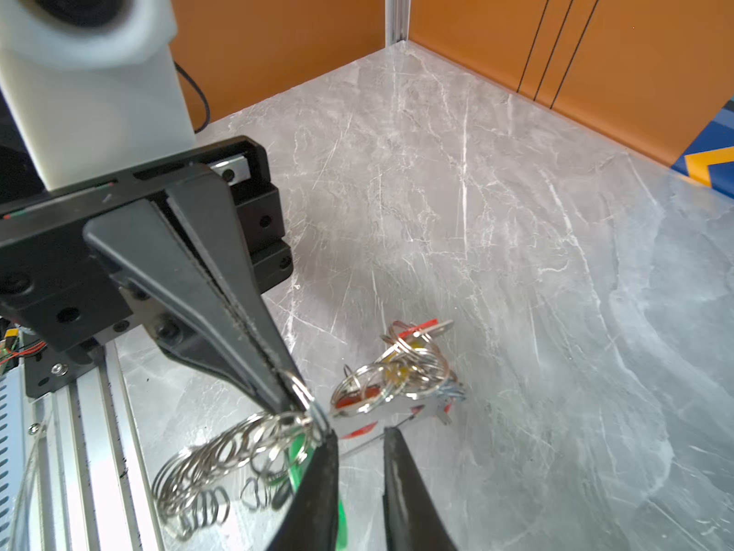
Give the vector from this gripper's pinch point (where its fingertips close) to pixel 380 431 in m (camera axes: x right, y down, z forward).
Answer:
(0.015, 0.082, 0.185)

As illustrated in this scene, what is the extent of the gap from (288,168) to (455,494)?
1.443 feet

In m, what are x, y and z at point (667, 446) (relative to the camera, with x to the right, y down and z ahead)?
(0.252, 0.134, 0.270)

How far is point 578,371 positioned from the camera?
0.998 ft

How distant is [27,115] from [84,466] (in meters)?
0.33

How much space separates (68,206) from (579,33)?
660 millimetres

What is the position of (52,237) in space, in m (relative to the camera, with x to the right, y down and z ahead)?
(-0.095, -0.011, 0.091)

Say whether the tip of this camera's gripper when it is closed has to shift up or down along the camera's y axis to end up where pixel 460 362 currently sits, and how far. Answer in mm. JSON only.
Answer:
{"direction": "down", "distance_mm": 33}

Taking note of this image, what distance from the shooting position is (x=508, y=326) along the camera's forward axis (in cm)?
33.1

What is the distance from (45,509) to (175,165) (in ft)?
1.10

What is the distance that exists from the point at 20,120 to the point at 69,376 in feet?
1.12

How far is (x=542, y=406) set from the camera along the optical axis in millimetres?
290

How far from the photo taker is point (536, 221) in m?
0.40

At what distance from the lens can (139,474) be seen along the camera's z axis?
0.904ft

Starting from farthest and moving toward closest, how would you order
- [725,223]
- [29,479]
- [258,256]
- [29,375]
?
[725,223]
[29,375]
[29,479]
[258,256]

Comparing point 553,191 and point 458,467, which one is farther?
point 553,191

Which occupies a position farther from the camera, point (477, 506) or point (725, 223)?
point (725, 223)

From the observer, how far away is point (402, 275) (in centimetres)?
37.0

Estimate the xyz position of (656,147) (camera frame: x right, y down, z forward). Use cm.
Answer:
(44.0, -18.3, 47.4)

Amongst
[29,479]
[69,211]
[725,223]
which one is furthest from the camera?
[725,223]

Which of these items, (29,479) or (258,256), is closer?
(258,256)

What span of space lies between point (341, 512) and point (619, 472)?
0.746 ft

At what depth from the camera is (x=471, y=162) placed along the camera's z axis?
47.0cm

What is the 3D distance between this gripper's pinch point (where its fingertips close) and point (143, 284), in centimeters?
7.8

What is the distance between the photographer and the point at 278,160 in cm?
49.4

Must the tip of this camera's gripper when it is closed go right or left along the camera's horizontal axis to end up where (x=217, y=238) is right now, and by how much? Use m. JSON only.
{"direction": "left", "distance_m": 0.047}

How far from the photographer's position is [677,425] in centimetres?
27.8
